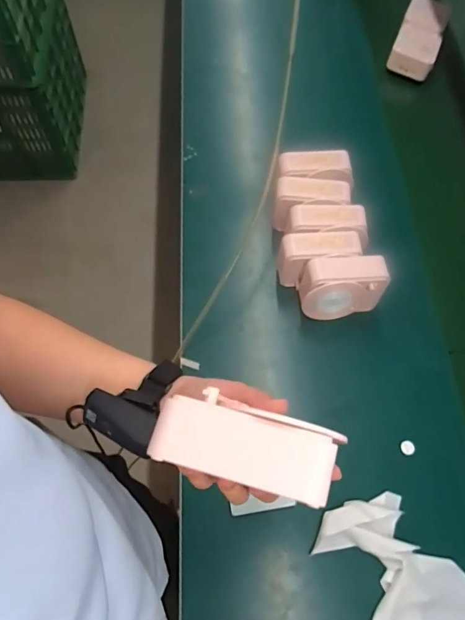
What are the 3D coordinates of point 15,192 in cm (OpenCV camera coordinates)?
(-85.4, -45.5, 184.9)

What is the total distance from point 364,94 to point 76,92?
1194 mm

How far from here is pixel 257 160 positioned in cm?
87.0

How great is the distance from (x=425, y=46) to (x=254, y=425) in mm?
1007

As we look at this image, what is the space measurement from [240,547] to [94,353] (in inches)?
13.95

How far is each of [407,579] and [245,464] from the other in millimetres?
423

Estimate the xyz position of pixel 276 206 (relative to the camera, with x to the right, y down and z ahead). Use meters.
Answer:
(0.083, -0.168, 0.734)

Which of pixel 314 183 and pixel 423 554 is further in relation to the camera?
pixel 314 183

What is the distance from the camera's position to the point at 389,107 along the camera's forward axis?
1027mm

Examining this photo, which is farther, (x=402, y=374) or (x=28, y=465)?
(x=402, y=374)

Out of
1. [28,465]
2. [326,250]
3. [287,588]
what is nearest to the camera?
[28,465]

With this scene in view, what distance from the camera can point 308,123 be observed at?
109.0 centimetres

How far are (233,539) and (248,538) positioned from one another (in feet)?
0.070

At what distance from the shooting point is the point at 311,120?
1.088 m

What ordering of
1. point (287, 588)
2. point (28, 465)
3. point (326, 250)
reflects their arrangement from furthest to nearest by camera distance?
1. point (326, 250)
2. point (287, 588)
3. point (28, 465)

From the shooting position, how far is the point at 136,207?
1802mm

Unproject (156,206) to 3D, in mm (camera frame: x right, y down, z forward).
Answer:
(-284, -399, 1785)

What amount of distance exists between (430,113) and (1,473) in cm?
108.2

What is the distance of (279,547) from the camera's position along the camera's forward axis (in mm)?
556

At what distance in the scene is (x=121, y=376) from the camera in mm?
396

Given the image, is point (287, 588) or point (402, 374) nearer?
point (287, 588)

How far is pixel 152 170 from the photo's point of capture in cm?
178.5

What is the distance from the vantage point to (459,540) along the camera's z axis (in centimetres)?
55.7
